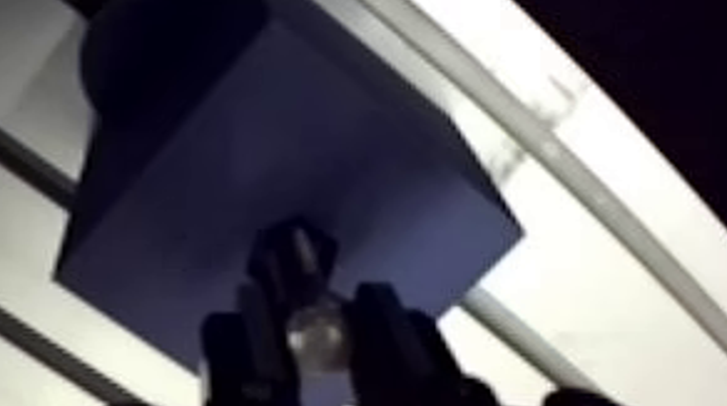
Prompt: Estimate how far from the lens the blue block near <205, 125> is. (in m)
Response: around 0.188 m

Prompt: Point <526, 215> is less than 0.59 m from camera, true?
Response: yes

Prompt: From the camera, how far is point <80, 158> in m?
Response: around 0.261 m

